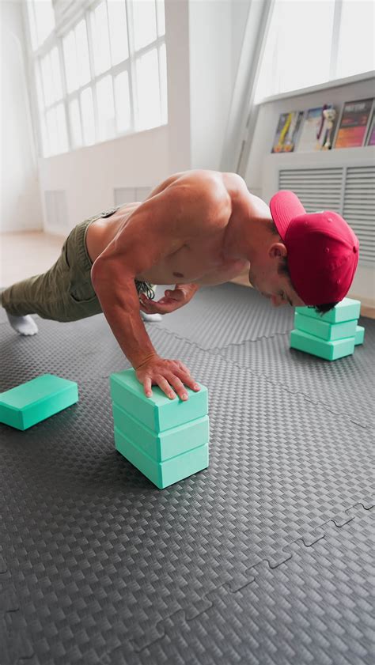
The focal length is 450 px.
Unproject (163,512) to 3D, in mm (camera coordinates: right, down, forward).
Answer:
(-59, 439, 1091)

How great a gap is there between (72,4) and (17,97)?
223 centimetres

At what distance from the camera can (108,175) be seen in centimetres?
504

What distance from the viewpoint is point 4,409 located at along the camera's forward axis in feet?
4.85

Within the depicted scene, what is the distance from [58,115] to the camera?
259 inches

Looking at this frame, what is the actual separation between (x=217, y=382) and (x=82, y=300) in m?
0.61

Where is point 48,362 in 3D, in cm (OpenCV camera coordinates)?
(-62, 13, 200)

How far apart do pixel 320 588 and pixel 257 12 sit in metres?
3.63

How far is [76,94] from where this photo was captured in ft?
19.4

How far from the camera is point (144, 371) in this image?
119 centimetres

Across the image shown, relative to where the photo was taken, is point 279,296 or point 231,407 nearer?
point 279,296

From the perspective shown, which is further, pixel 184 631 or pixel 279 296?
pixel 279 296

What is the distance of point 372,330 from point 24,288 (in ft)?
5.54

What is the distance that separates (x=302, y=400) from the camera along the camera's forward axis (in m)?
1.61

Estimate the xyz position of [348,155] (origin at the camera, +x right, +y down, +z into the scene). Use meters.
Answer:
(0.95, -1.05, 2.65)

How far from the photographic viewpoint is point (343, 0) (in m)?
2.68

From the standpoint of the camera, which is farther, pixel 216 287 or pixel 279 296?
pixel 216 287

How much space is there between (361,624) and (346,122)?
2.72 metres

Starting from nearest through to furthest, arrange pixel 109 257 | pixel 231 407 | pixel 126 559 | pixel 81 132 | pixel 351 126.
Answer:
pixel 126 559 → pixel 109 257 → pixel 231 407 → pixel 351 126 → pixel 81 132

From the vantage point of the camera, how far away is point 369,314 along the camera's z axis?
8.39 ft

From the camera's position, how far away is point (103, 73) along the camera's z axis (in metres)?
5.11

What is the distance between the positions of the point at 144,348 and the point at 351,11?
2.67m

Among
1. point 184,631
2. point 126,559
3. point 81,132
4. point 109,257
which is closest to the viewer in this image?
point 184,631
